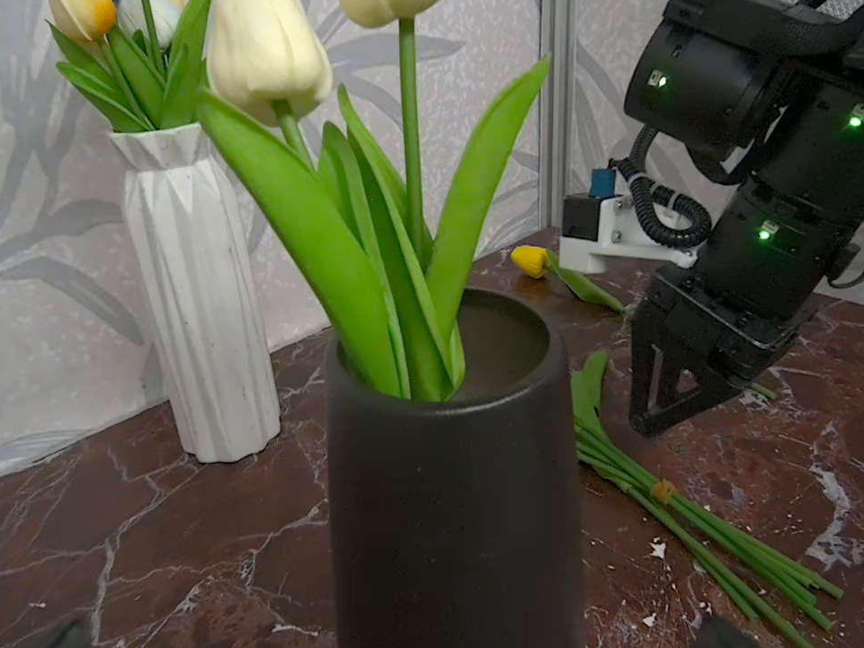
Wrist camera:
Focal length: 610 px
To move the view from the white ribbed vase near [180, 200] over to the black vase near [456, 477], should the frame pan right or left? right
Flicking between left and right images of a stereo camera here, which would appear to jump more: the black vase near [456, 477] or the white ribbed vase near [180, 200]? the black vase
If I tell someone to run a cable straight from the camera to one object, which needs more cable, the white ribbed vase near [180, 200] or the black vase near [456, 477]? the white ribbed vase
Turning the picture a quarter turn counterclockwise, is the white ribbed vase near [180, 200] then above or below the black vase near [456, 477]? below
